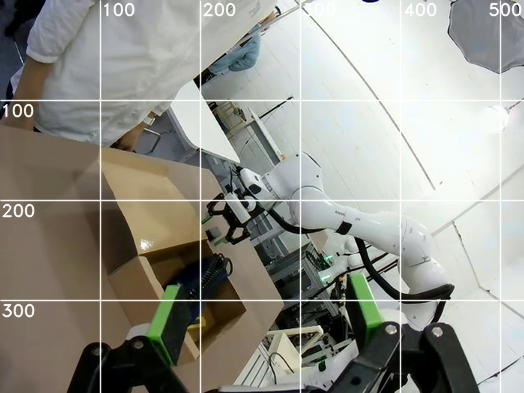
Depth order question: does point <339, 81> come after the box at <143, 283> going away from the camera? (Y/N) Y
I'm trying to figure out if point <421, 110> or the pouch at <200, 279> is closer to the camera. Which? pouch at <200, 279>
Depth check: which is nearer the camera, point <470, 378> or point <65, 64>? point <470, 378>
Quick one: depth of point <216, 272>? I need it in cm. 54.9
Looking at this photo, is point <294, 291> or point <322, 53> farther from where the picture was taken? point <322, 53>
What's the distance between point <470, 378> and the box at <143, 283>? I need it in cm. 42.9
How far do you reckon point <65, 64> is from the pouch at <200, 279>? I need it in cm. 49.0
